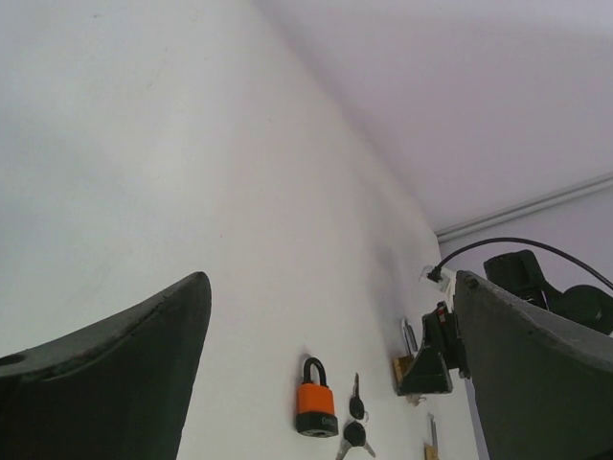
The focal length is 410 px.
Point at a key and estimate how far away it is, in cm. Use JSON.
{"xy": [355, 404], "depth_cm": 46.2}
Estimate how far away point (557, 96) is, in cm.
75.3
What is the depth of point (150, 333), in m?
0.101
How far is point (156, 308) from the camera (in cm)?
10.6
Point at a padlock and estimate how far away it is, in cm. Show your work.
Location: (315, 421)
Endpoints: (305, 361), (319, 437)
Span in pixels = √((319 - 305)² + (437 - 361)²) = 77 px
True span ≈ 6.8 cm
Distance from the camera = focal length × true span / span in pixels = 410 × 6.8 / 77 = 36.2 cm
